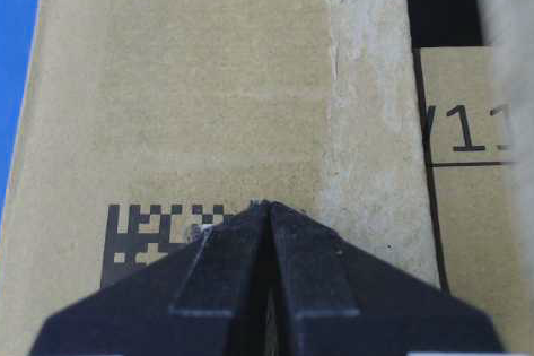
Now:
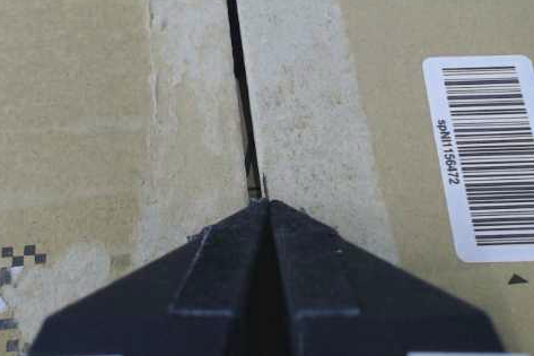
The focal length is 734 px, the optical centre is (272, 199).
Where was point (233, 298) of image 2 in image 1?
on the gripper
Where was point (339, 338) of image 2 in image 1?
on the gripper
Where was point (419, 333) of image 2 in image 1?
on the gripper
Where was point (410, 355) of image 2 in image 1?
on the gripper
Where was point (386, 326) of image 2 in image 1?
on the gripper
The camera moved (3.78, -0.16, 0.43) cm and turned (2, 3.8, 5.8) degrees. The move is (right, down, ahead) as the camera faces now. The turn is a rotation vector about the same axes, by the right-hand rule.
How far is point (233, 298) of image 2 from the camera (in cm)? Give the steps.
In image 1: it moves with the camera, so can't triangulate
Depth by eye ≈ 9.5 cm
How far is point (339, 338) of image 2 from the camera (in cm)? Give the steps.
In image 1: it moves with the camera, so can't triangulate
Depth by eye ≈ 8.9 cm
